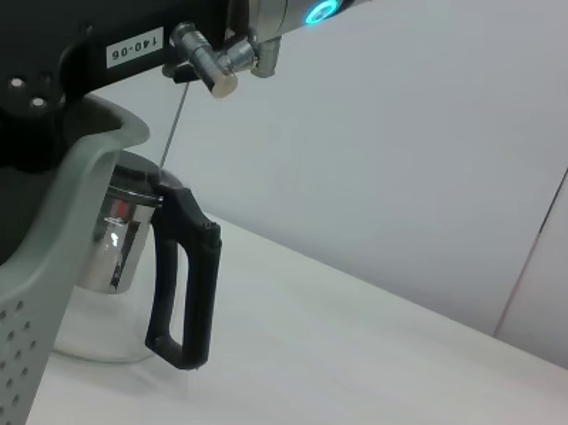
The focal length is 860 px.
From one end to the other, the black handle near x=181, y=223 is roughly 11.0 centimeters.
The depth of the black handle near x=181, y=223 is 51.9 centimeters.
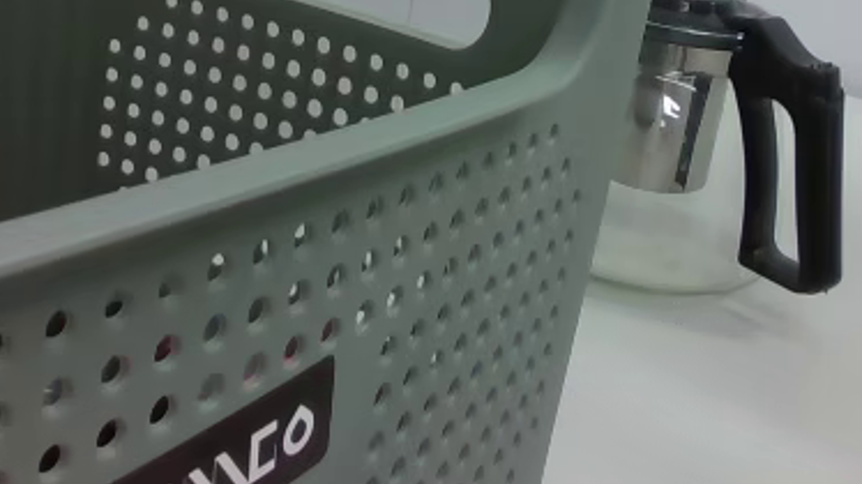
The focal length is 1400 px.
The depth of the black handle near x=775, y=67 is 55.0 centimeters.
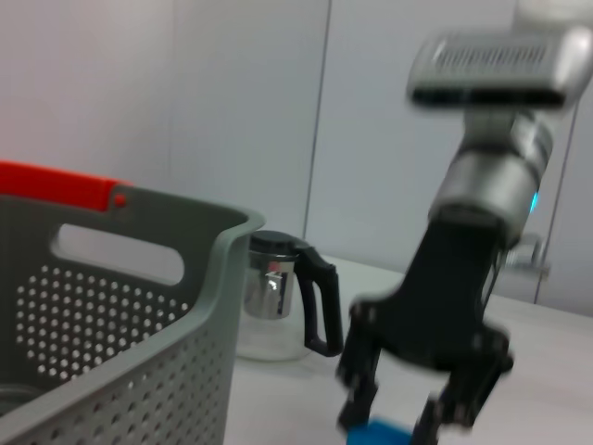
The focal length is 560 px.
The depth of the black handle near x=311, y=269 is 54.9 centimeters.
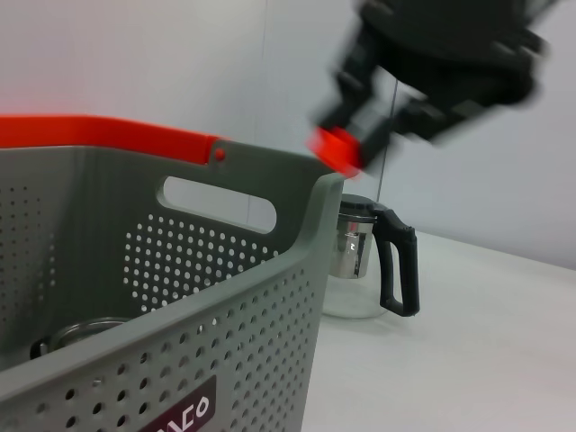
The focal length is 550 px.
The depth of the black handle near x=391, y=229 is 55.1 centimeters.
